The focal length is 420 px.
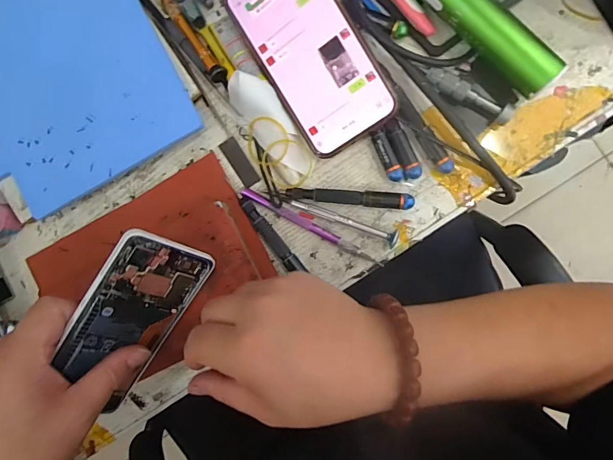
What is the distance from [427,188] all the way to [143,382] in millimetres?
305

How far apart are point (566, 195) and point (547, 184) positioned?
0.067 meters

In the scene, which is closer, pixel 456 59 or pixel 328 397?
pixel 328 397

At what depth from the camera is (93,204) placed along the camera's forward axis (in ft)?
1.247

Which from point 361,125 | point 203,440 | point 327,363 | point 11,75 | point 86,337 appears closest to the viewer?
point 327,363

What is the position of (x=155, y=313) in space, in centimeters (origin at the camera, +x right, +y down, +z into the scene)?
(-11.6, 6.4, 31.5)

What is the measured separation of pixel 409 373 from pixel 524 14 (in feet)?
0.999

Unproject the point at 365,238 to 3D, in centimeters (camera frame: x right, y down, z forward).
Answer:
(5.0, 0.8, 36.1)

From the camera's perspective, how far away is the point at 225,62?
36.3 centimetres

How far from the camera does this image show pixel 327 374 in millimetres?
242

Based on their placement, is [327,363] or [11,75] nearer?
[327,363]

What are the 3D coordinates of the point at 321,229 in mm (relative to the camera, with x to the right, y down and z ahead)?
(12, -1, 353)

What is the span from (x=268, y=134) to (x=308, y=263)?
115 millimetres

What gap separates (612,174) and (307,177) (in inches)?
42.44

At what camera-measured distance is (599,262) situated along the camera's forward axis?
1134 mm

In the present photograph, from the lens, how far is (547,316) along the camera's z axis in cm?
28.0

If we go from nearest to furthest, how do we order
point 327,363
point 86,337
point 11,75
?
point 327,363 < point 86,337 < point 11,75

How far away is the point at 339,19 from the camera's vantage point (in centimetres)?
32.6

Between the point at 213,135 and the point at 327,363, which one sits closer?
the point at 327,363

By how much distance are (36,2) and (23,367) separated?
0.370m

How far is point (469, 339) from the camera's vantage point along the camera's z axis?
0.883ft

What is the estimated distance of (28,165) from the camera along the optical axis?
1.176ft

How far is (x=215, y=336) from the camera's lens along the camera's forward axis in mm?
250
